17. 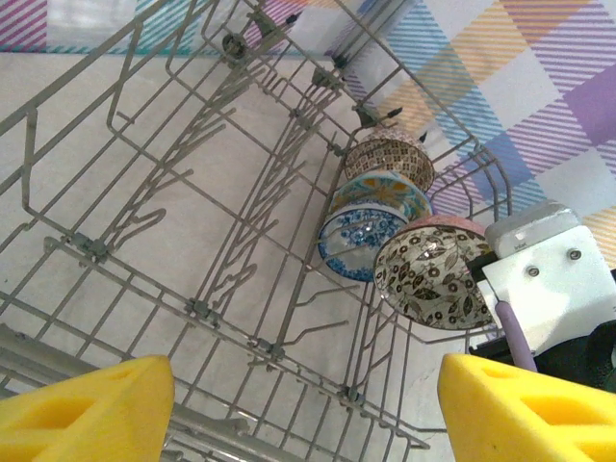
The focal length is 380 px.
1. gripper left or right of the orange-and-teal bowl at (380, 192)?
left
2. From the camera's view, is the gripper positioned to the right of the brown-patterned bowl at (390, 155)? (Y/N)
N
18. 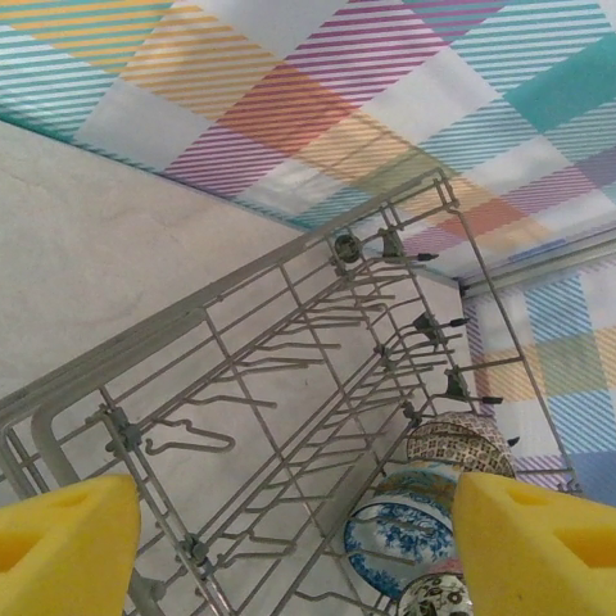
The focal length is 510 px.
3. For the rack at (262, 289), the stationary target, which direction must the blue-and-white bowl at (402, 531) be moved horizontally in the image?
left
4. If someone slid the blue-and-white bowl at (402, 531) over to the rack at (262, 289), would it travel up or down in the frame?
up
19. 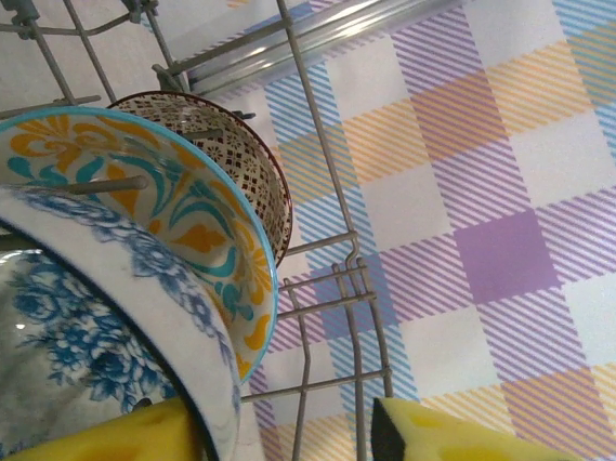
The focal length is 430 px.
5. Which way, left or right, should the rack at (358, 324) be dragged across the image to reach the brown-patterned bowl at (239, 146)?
left
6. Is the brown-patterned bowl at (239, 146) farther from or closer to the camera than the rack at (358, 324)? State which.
closer
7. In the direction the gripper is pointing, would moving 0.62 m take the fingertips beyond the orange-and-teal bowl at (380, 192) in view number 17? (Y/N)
Y
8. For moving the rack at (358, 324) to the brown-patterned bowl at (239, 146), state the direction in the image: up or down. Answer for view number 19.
up
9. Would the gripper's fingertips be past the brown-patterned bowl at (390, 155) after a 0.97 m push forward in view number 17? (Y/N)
Y
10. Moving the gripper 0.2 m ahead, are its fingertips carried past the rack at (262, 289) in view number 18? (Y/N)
N
